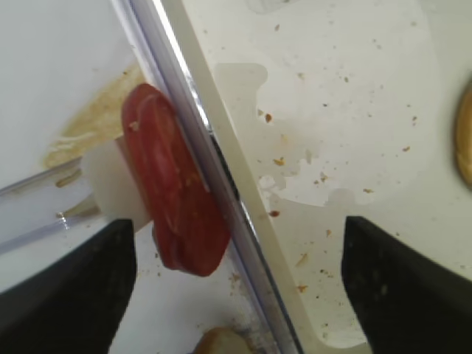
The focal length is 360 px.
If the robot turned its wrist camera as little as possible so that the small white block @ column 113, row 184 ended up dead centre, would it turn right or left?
Left

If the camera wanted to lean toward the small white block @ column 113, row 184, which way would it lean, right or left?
Left

